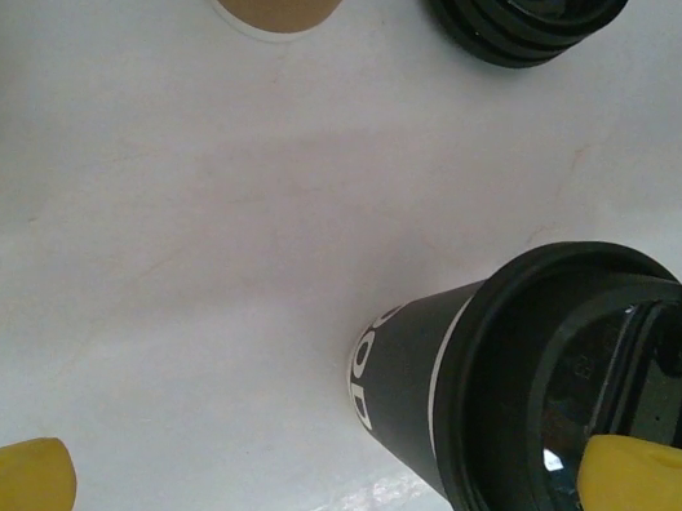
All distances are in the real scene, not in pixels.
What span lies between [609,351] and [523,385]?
0.075 ft

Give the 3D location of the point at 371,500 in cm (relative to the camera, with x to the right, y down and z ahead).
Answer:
(1.3, 10.8, 21.9)

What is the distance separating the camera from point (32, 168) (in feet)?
0.627

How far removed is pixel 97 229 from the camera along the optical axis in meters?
0.196

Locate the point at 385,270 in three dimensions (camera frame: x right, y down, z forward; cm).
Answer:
(2.0, 0.7, 23.5)

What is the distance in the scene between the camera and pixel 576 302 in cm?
11.7

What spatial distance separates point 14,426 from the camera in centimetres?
17.8

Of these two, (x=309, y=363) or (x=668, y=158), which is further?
(x=668, y=158)

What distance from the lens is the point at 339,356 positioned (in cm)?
22.2

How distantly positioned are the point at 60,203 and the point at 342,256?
0.118m

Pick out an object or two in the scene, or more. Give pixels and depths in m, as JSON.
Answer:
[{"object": "cup", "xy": [420, 380], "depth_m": 0.139}]

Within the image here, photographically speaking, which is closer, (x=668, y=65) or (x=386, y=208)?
(x=386, y=208)

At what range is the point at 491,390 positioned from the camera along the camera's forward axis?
0.381 ft

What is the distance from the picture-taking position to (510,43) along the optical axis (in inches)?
9.29

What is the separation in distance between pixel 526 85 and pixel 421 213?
97mm

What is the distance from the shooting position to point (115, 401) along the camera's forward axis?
19.0 centimetres

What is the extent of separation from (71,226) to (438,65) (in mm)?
187

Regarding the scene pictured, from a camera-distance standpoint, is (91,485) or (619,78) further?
(619,78)
